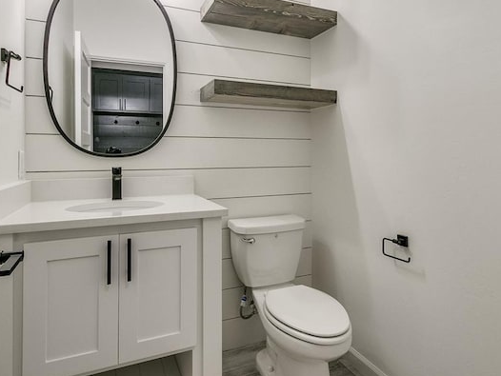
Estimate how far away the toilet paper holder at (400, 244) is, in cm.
148.5
